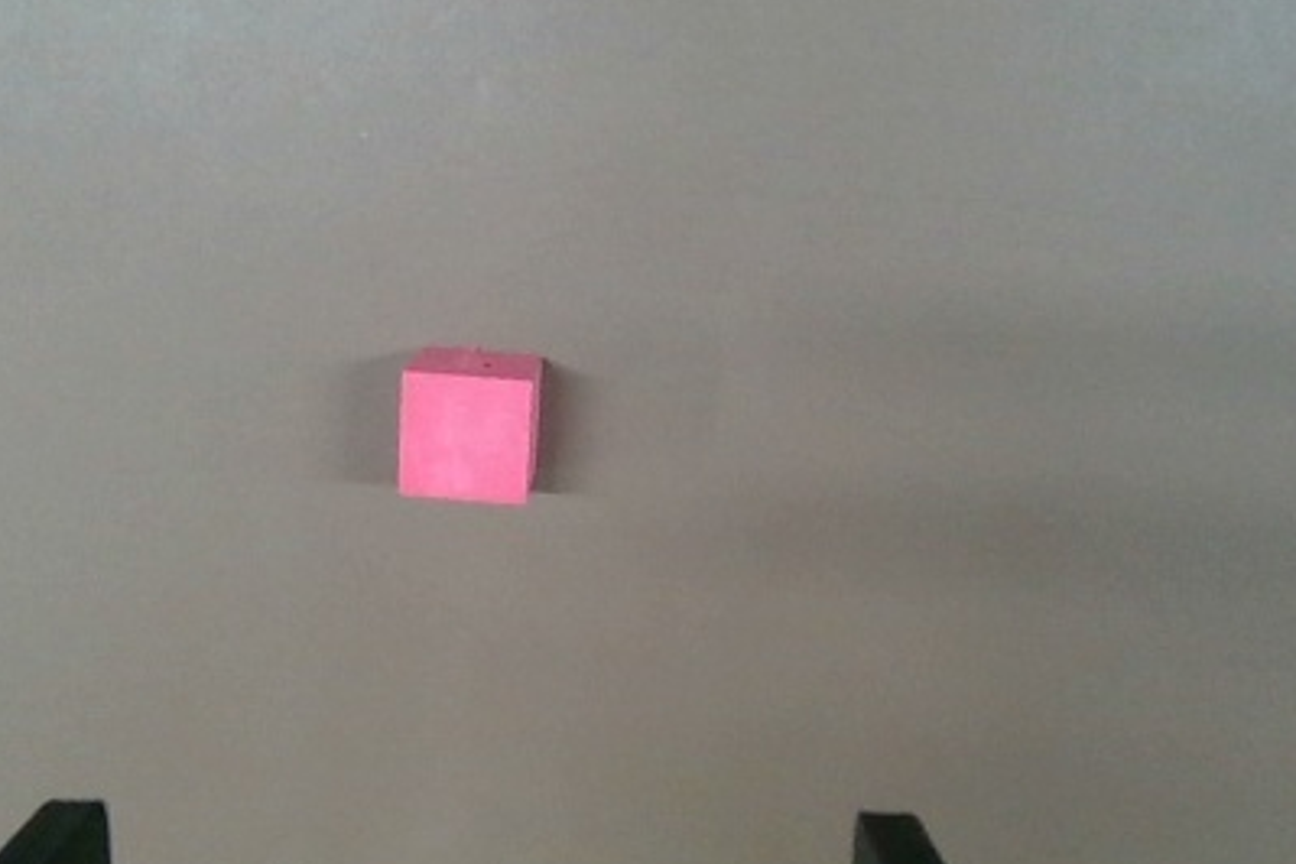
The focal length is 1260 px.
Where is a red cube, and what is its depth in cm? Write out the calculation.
Pixel: (469, 423)
Edges: (397, 420), (540, 431)
Size in the image = √((540 - 397)² + (431 - 420)²) = 143 px
Real size ≈ 6.5 cm
Distance from the camera = focal length · real size / size in the image = 1260 · 6.5 / 143 = 57.3 cm
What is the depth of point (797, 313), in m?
0.615
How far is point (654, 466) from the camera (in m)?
0.635
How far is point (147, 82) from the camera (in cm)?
60.4
